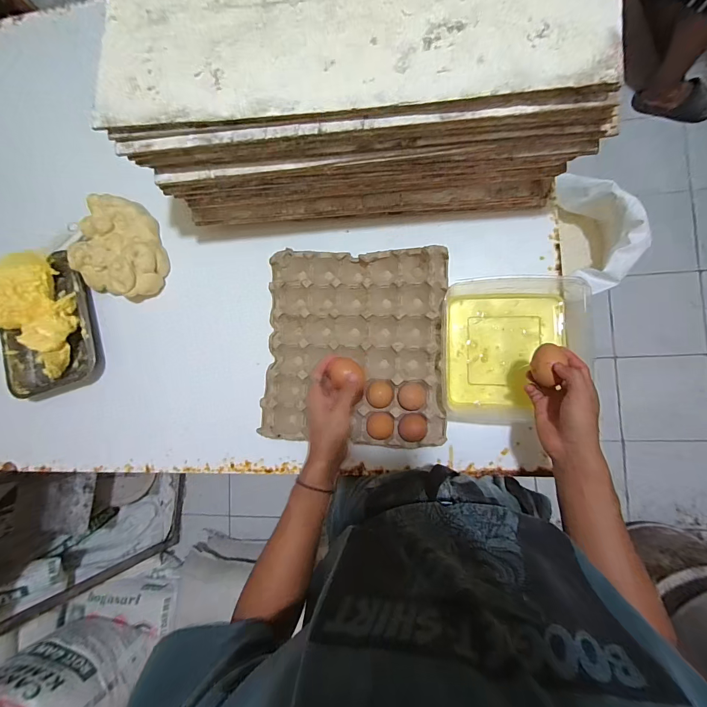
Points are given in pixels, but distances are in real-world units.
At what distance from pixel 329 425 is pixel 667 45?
1634 mm

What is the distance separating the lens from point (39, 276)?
665 mm

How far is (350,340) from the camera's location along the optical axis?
55.7 cm

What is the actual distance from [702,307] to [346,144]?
143.0 centimetres

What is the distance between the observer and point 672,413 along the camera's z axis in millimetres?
1198

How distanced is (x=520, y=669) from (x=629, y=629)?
0.350ft

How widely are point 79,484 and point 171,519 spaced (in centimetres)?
41.3

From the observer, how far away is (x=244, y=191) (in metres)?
0.536

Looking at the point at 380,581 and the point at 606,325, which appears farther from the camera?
the point at 606,325

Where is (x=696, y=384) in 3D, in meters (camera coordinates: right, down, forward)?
(1.175, 0.108, 1.176)

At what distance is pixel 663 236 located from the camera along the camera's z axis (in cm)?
124.5

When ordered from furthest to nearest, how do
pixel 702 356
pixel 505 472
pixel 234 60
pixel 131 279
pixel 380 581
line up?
1. pixel 702 356
2. pixel 131 279
3. pixel 505 472
4. pixel 234 60
5. pixel 380 581

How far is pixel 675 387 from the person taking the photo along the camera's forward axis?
1203 millimetres

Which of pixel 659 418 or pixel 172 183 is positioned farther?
pixel 659 418

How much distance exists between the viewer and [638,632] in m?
0.247

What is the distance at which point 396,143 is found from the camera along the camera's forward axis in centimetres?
41.8

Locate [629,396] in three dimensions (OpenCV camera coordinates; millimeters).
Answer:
(993, 153, 1234)

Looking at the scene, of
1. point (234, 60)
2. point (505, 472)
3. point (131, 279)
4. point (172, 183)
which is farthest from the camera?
point (131, 279)

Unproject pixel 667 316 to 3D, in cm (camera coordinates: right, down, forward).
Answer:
(115.9, -13.8, 126.6)

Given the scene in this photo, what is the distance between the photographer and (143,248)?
24.36 inches

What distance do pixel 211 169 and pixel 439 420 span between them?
0.488m

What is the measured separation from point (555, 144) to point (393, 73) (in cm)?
20.9

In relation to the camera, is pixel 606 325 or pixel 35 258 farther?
pixel 606 325
